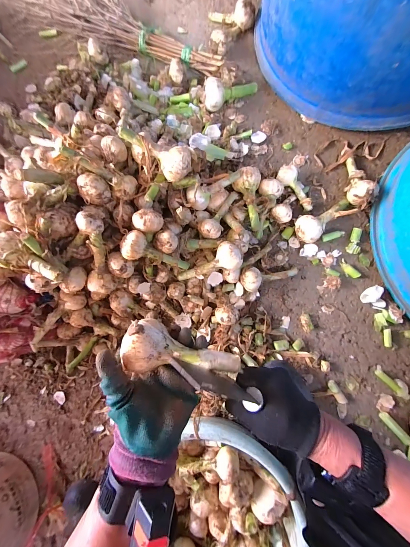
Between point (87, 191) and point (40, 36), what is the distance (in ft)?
2.364

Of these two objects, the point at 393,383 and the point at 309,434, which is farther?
the point at 393,383

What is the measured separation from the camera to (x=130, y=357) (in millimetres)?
240

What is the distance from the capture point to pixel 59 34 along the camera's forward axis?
2.230ft

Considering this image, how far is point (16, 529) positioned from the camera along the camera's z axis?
461mm

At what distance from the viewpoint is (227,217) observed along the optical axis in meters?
0.489

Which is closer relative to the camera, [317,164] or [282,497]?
[282,497]

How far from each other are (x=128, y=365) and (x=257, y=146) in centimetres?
56.8

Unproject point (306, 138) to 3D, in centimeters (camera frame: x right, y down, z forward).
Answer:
(25.1, -33.5, 55.8)

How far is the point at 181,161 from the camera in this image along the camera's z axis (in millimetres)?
398

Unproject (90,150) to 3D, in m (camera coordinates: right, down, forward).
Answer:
(-0.212, -0.227, 0.417)

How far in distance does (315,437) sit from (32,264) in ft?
1.510

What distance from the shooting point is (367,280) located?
1.631ft

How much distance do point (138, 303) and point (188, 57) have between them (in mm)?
634

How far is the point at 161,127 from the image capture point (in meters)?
0.549

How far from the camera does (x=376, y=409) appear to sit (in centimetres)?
46.1

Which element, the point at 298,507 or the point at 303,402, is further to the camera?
the point at 298,507

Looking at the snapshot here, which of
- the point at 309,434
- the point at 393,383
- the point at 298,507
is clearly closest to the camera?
the point at 309,434

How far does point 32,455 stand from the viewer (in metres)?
0.537

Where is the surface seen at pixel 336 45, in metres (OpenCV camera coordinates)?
(0.232, -0.402, 0.397)

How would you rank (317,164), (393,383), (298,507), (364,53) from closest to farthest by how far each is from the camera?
1. (298,507)
2. (364,53)
3. (393,383)
4. (317,164)

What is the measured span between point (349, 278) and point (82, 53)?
91.0cm

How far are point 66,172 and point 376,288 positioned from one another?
2.147 feet
